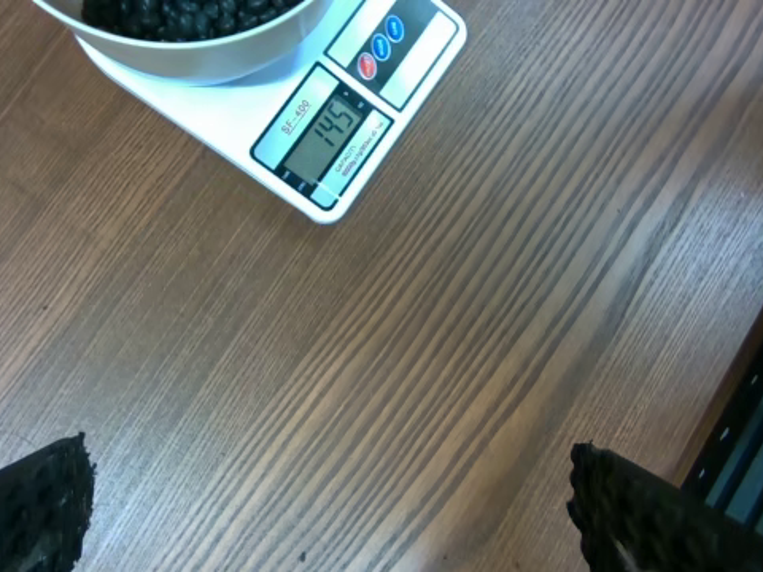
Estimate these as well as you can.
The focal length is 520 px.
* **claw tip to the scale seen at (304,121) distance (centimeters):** 22.9
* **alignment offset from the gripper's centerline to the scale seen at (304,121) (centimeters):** left: 2.2, then up: 2.9
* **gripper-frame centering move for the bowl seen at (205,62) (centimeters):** left: 5.8, then up: 6.2
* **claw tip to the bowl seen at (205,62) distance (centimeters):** 18.7
